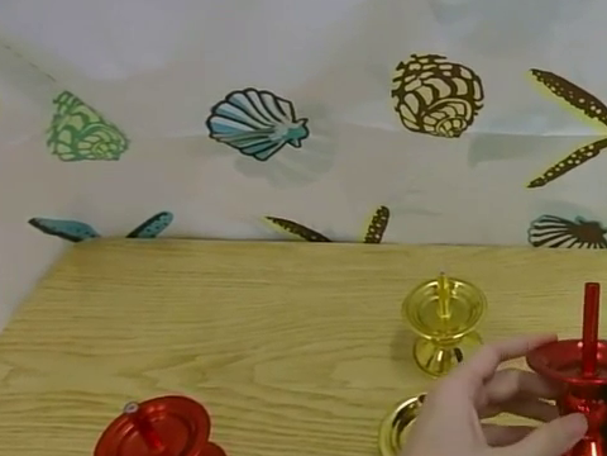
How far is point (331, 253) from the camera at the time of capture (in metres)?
0.77

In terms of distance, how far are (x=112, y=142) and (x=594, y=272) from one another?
19.84 inches

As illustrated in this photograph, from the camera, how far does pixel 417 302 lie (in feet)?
1.94

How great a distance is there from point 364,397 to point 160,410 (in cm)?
16.0

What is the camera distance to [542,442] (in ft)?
1.16

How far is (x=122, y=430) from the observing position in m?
0.56

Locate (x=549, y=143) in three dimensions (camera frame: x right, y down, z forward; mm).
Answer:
(217, -82, 584)

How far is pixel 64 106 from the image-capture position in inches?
27.55

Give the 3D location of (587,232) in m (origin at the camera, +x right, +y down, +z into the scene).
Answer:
(0.292, 0.011, 0.677)

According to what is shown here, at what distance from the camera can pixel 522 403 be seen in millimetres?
424

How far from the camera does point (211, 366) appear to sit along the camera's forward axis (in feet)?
2.26

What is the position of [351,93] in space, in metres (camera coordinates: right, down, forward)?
(0.039, -0.130, 0.602)

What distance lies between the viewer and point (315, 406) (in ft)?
2.06

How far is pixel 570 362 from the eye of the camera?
393 mm
